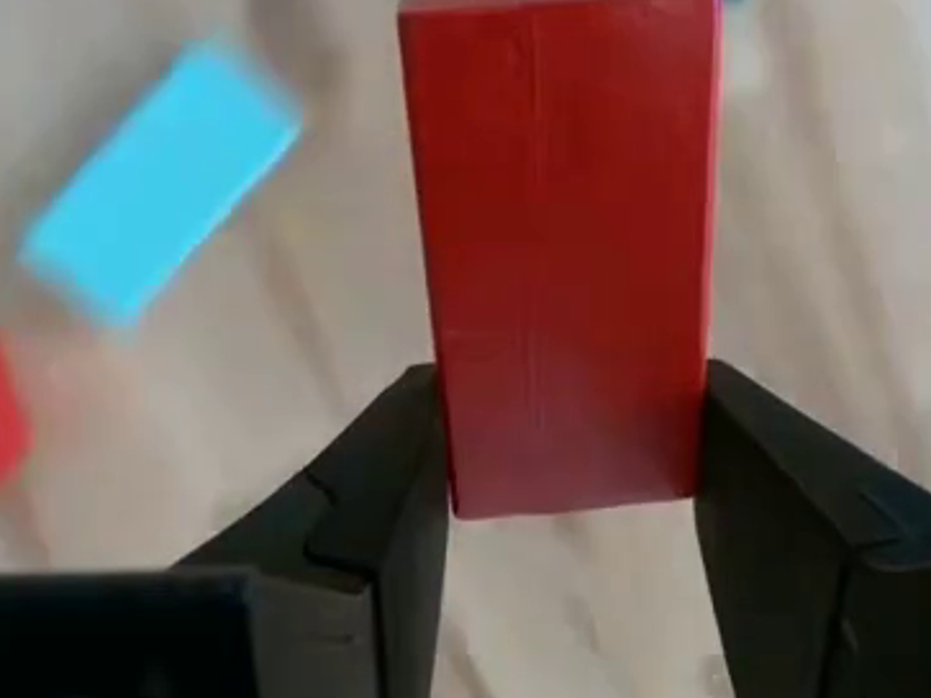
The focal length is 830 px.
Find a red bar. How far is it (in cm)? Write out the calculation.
Position in the image: (560, 70)
Edges: (427, 255), (708, 236)
Size in pixels = sqrt((708 - 427)^2 + (255 - 236)^2) = 282 px
Actual size: about 2.9 cm
Distance = focal length * actual size / size in pixels = 830 * 2.9 / 282 = 8.5 cm
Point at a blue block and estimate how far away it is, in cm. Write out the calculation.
Position in the image: (201, 139)
Edges: (111, 138), (212, 229)
Size in pixels = sqrt((212 - 111)^2 + (229 - 138)^2) = 136 px
Actual size: about 2.8 cm
Distance = focal length * actual size / size in pixels = 830 * 2.8 / 136 = 17.1 cm
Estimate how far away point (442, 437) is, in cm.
9.6
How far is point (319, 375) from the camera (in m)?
0.21
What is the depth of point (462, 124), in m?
0.08
